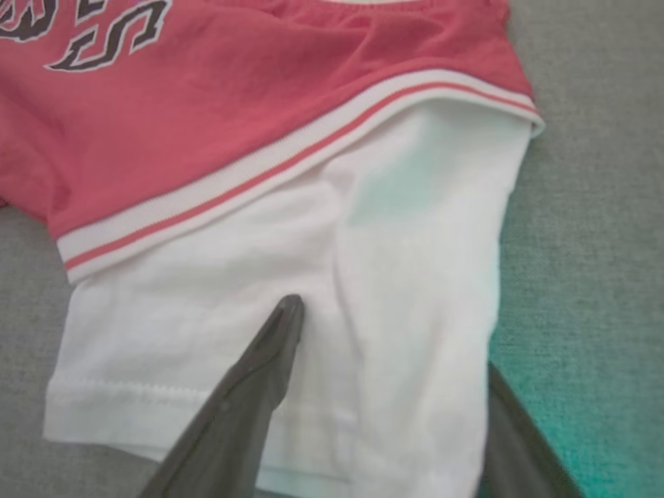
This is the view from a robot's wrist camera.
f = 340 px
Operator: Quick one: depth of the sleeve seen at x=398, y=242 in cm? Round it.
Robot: About 10 cm.
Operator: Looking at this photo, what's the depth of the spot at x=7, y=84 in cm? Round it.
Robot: The camera is 17 cm from the spot at x=7, y=84.
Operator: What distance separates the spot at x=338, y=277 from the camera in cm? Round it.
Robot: I'd say 10 cm.
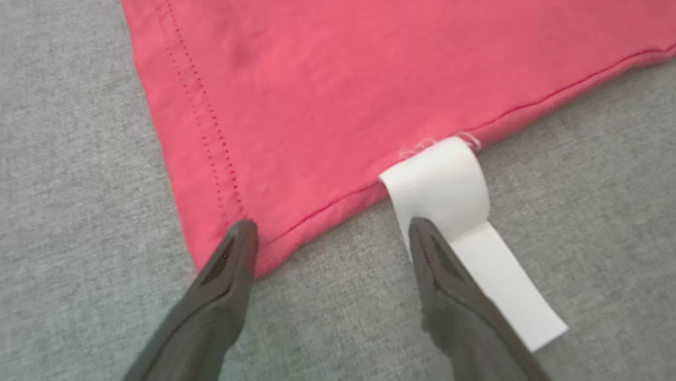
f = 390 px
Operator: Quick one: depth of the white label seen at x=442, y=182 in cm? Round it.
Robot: About 11 cm.
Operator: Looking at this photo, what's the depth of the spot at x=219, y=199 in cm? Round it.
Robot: The camera is 11 cm from the spot at x=219, y=199.
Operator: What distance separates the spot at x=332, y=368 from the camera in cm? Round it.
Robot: I'd say 9 cm.
